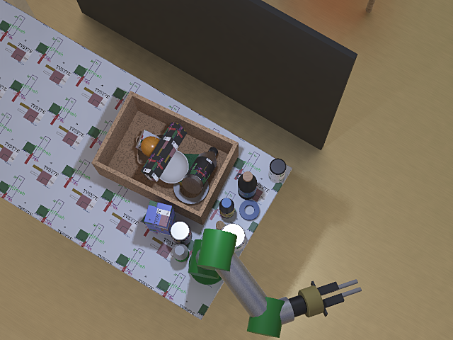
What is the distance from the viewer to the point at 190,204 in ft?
9.84

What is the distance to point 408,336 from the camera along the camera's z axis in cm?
379.7

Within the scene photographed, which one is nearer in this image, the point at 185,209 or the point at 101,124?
the point at 185,209

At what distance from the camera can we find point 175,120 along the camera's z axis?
2.95 metres

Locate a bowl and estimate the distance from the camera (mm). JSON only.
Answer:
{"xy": [175, 168], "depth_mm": 2975}

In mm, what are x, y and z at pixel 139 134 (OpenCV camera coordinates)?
(-289, -118, 3067)

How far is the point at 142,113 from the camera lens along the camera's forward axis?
121.32 inches

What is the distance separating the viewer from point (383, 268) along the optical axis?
3.86 metres

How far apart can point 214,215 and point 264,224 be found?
0.92 meters

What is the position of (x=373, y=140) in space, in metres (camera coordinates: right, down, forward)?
(0.628, -0.126, 3.974)

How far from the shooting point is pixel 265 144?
3976mm

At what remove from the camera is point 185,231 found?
2880mm

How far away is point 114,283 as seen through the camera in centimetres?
385.9

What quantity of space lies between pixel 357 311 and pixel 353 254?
9.21 inches

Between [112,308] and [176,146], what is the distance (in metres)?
1.18

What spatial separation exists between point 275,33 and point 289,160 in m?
1.05

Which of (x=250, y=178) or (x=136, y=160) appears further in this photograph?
(x=136, y=160)

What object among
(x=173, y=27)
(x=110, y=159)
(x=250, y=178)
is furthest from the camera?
(x=173, y=27)
